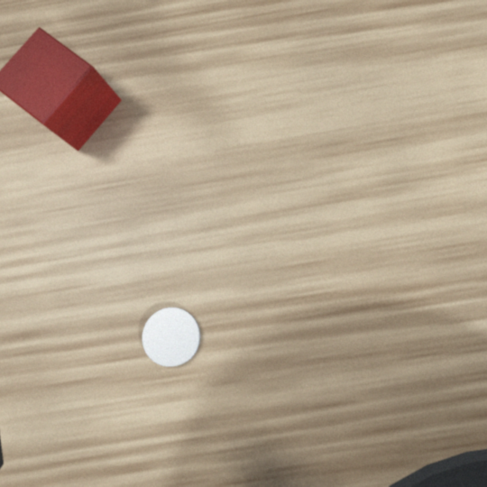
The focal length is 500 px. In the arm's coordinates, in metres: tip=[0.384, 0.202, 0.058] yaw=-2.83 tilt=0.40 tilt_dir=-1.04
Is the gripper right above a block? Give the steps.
Block: at (57, 88)
Where the gripper would land: (295, 391)
Offset right in the image ≈ -0.082 m
Offset up in the image ≈ 0.108 m
Image right, in the arm's axes = (cos(yaw), sin(yaw)) = (cos(-2.83), sin(-2.83)) = (-0.952, -0.307)
Image up, in the arm's axes = (-sin(yaw), cos(yaw)) = (0.307, -0.952)
Move = offset right × image right + offset up × image up = -0.082 × (-0.952, -0.307) + 0.108 × (0.307, -0.952) = (0.111, -0.078) m
Target = tip + move = (0.384, 0.202) + (0.111, -0.078) = (0.495, 0.124) m
Distance to move = √(0.111² + (-0.078)²) = 0.136 m
Lined up (within 0.02 m)? 0.136 ≥ 0.02, so no
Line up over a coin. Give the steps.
Coin: at (170, 336)
Where the gripper would land: (295, 391)
Offset right in the image ≈ -0.045 m
Offset up in the image ≈ 0.021 m
Image right, in the arm's axes = (cos(yaw), sin(yaw)) = (cos(-2.83), sin(-2.83)) = (-0.952, -0.307)
Image up, in the arm's axes = (-sin(yaw), cos(yaw)) = (0.307, -0.952)
Move = offset right × image right + offset up × image up = -0.045 × (-0.952, -0.307) + 0.021 × (0.307, -0.952) = (0.049, -0.006) m
Target = tip + move = (0.384, 0.202) + (0.049, -0.006) = (0.433, 0.196) m
Distance to move = √(0.049² + (-0.006)²) = 0.049 m
Lined up before moving (within 0.02 m)? 0.049 ≥ 0.02, so no
